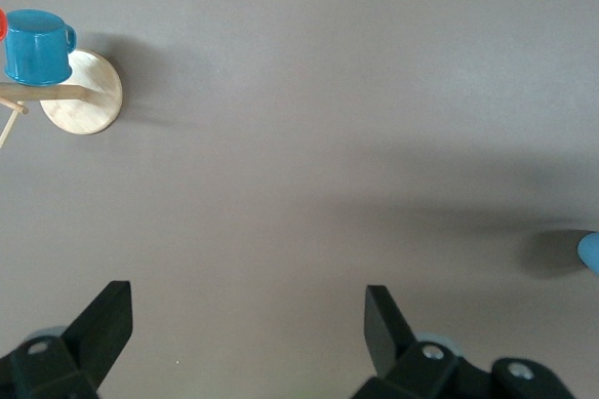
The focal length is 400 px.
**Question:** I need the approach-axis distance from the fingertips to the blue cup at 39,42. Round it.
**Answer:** ~31 centimetres

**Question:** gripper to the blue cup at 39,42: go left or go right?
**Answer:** left

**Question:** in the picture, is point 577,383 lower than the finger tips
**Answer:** yes

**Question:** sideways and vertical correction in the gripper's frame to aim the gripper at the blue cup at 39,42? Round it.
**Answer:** 26 centimetres to the left; 17 centimetres up

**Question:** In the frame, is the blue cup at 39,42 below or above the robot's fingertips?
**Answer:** above

